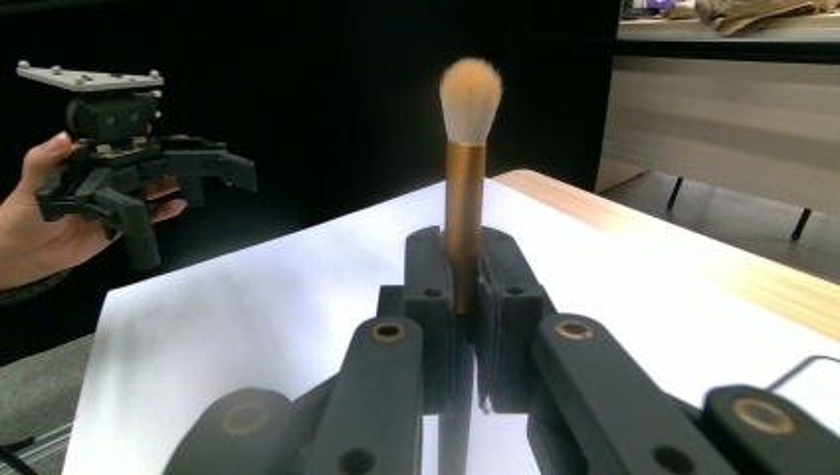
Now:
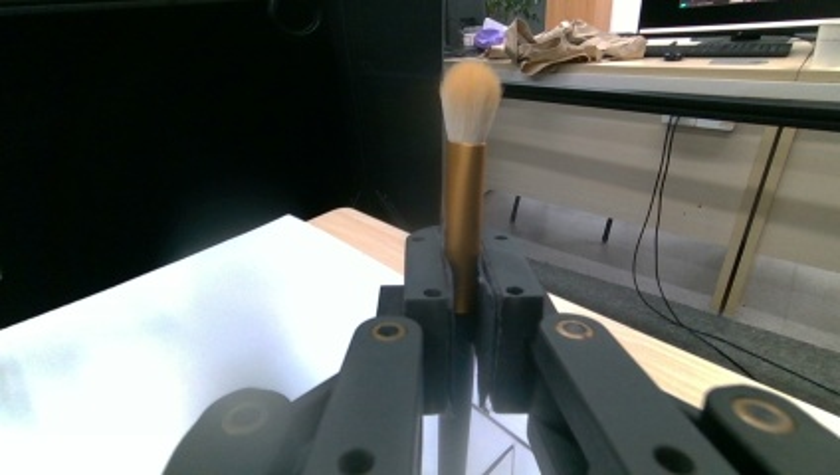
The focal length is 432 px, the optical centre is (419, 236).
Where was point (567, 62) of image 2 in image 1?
[783, 15]
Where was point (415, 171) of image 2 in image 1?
[570, 144]
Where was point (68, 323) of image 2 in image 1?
[283, 254]
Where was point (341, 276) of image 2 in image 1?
[543, 233]
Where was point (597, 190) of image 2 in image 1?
[799, 175]
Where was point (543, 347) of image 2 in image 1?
on the gripper
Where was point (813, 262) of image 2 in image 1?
out of view
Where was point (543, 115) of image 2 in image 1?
[734, 84]
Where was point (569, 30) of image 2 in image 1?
out of view
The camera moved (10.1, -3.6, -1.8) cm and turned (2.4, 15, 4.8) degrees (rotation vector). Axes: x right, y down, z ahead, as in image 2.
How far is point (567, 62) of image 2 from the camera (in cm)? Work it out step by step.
Match in image 1: (783, 15)
Lens distortion: small
With the camera's turn undone = (783, 15) rotated by (-2.4, -15, -4.8) degrees = (602, 48)
Disparity in x = 602 - 567 = 35 px
Pixels from centre = 602 - 419 = 183 px
Depth = (focal length * move right - pixels from centre * move ahead) / disparity = (432 * 10.1 - 183 * (-1.8)) / 35 = (4363.2 - (-329.4)) / 35 = 4692.6 / 35 = 134.1 cm
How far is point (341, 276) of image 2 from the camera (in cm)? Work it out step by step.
Match in image 1: (543, 233)
Lens distortion: small
With the camera's turn undone = (543, 233) rotated by (-2.4, -15, -4.8) degrees = (427, 246)
Disparity in x = 427 - 341 = 86 px
Pixels from centre = 427 - 419 = 8 px
Depth = (focal length * move right - pixels from centre * move ahead) / disparity = (432 * 10.1 - 8 * (-1.8)) / 86 = (4363.2 - (-14.4)) / 86 = 4377.6 / 86 = 50.9 cm
